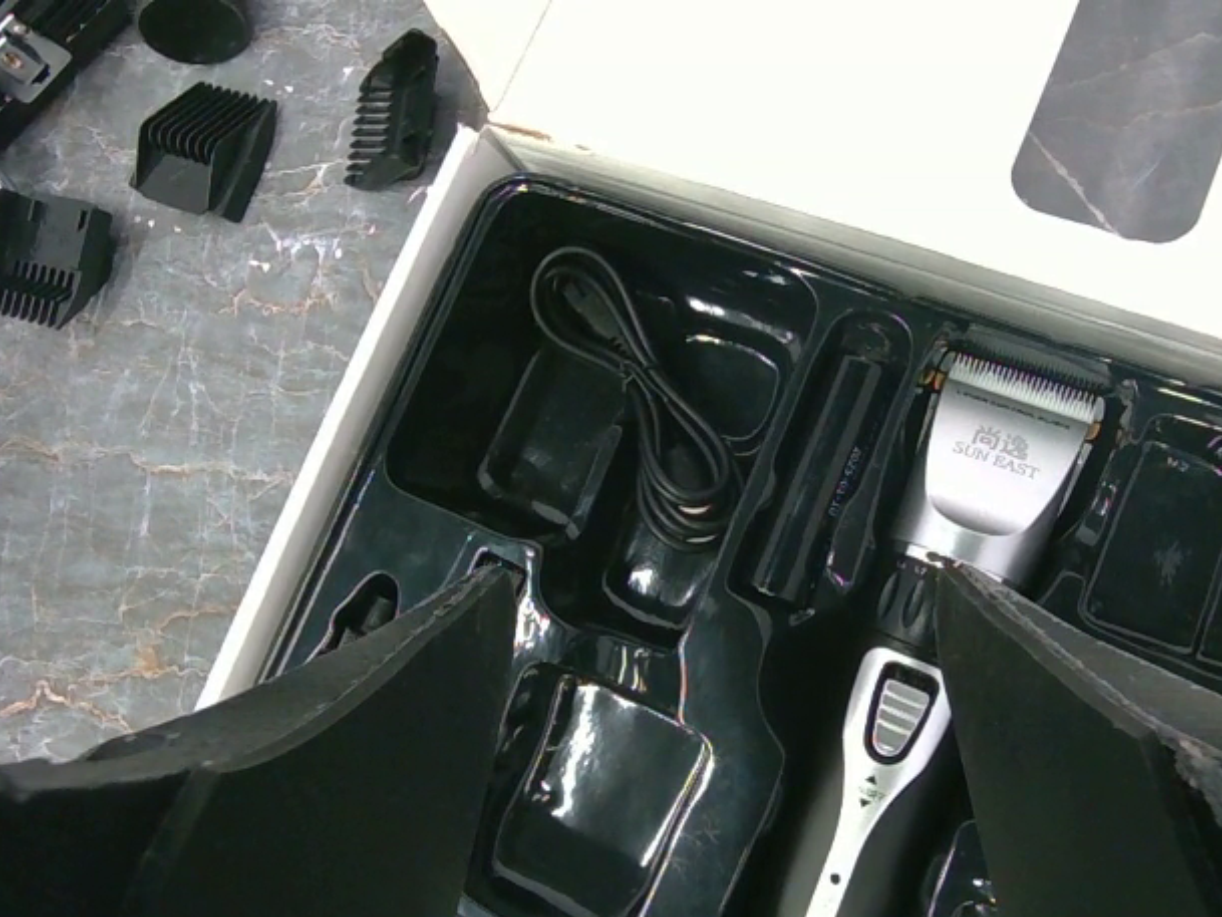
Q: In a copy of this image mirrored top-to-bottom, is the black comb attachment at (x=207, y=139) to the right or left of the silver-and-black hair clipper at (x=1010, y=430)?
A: left
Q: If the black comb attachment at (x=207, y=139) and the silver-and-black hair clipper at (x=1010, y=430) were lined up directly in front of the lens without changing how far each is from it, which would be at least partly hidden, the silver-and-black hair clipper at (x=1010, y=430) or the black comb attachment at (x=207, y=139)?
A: the black comb attachment
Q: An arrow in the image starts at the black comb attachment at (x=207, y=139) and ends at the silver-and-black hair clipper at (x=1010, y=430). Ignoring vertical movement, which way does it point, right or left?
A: right
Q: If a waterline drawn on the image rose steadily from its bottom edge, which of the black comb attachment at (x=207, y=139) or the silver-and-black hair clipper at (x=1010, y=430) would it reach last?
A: the black comb attachment
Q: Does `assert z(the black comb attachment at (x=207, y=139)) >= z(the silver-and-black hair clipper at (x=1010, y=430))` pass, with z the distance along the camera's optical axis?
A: yes
